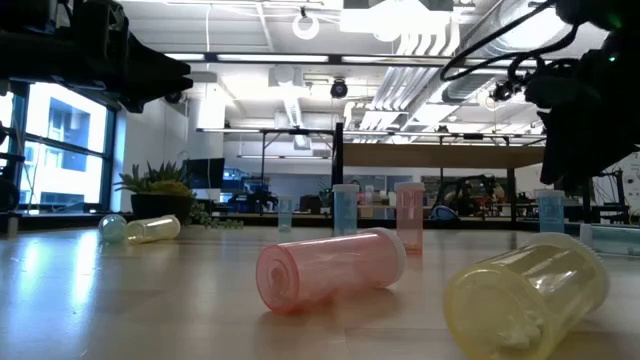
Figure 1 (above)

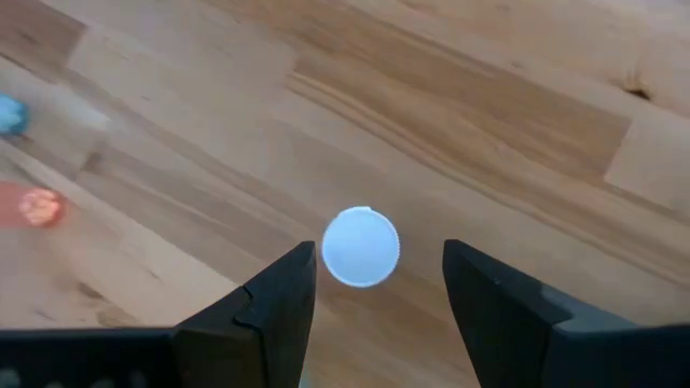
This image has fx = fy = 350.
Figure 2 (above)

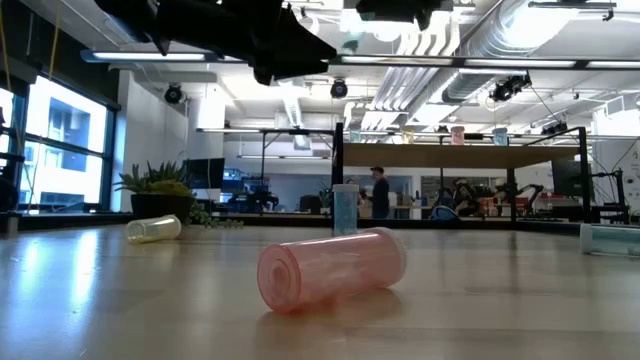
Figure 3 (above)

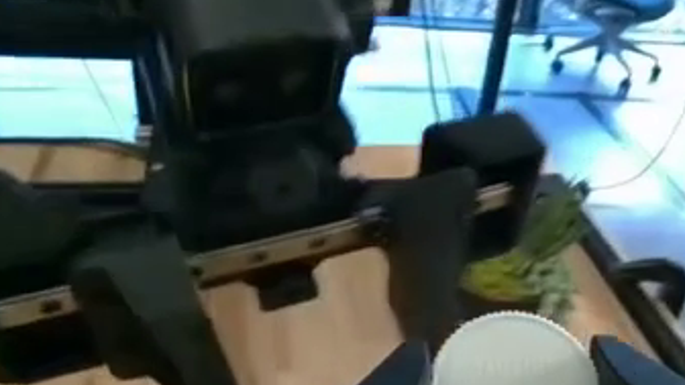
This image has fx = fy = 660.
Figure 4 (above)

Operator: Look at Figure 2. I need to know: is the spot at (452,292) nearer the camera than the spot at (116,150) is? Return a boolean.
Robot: true
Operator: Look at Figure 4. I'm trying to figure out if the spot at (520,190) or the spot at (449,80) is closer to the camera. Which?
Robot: spot at (520,190)
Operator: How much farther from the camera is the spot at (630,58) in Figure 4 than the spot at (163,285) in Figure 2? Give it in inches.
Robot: 138.0
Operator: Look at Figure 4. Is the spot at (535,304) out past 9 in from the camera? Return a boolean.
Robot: true
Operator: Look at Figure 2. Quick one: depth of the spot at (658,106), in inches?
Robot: 6.9
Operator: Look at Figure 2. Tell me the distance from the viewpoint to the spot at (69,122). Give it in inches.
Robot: 8.4
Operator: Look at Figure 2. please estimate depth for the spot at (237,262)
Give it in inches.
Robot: 7.5
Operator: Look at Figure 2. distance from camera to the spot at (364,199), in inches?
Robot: 7.3
